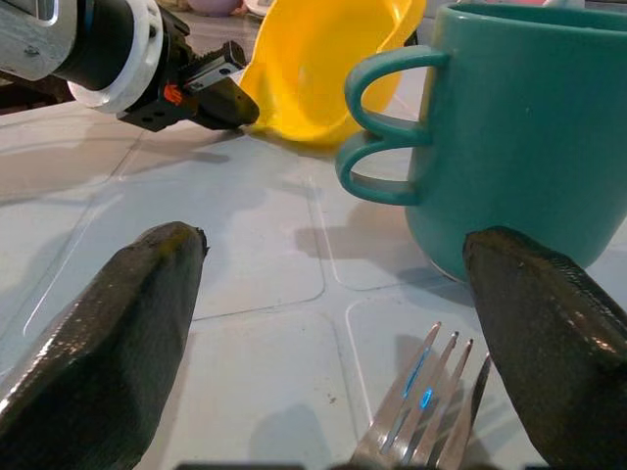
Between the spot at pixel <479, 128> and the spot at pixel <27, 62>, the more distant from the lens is the spot at pixel <27, 62>.
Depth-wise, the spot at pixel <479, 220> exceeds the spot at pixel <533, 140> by 21 mm.
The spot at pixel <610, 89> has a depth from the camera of 103 mm.
